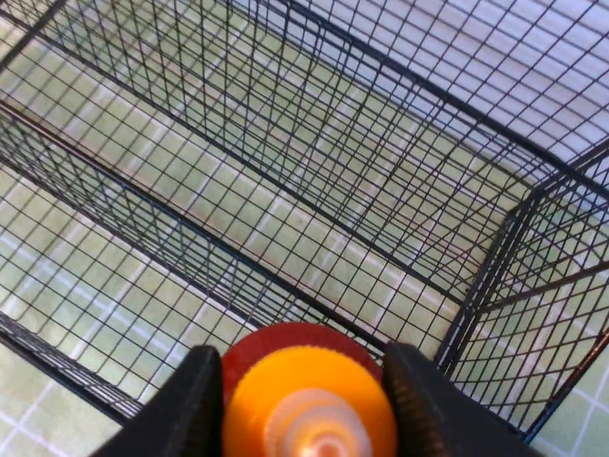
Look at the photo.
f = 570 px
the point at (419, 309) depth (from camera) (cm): 39.0
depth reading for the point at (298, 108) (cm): 38.8
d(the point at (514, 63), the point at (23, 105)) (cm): 32.4
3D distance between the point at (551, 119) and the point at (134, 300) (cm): 27.6
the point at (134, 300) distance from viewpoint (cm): 36.6
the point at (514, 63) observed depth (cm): 32.9
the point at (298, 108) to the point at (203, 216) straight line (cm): 9.7
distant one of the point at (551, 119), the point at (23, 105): point at (23, 105)
